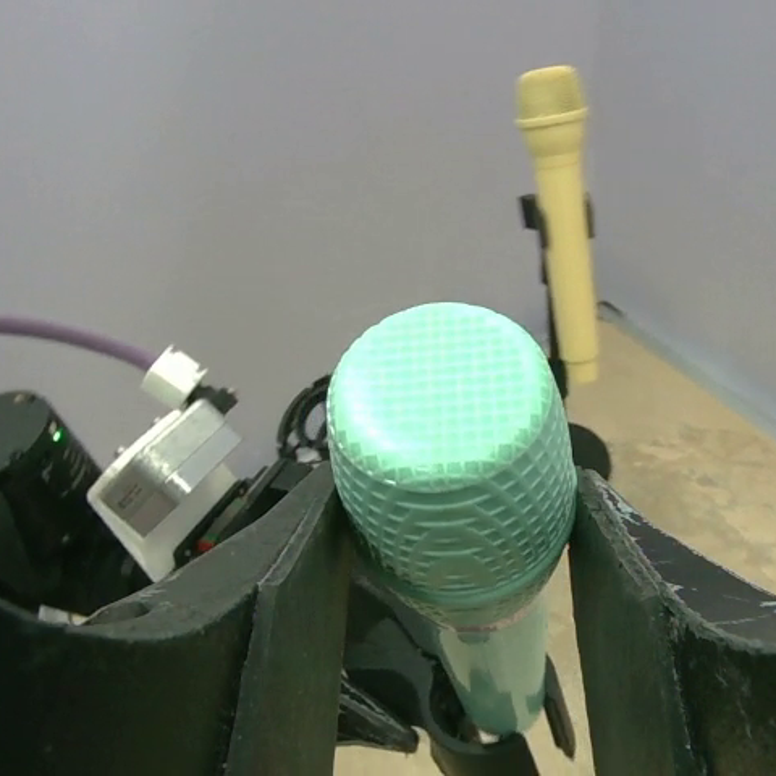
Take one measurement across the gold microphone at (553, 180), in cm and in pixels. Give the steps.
Actual span ≈ 21.1 cm
Endpoints: (548, 68), (563, 359)
Span in pixels = √((563 - 548)² + (359 - 68)²) = 291 px
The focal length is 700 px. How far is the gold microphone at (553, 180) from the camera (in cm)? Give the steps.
Distance from the camera = focal length × actual span / span in pixels = 700 × 21.1 / 291 = 50.8 cm
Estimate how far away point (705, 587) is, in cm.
8.3
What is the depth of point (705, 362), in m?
0.836
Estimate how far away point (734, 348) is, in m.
0.795
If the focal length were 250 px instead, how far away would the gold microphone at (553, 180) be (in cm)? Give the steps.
Distance from the camera = focal length × actual span / span in pixels = 250 × 21.1 / 291 = 18.1 cm
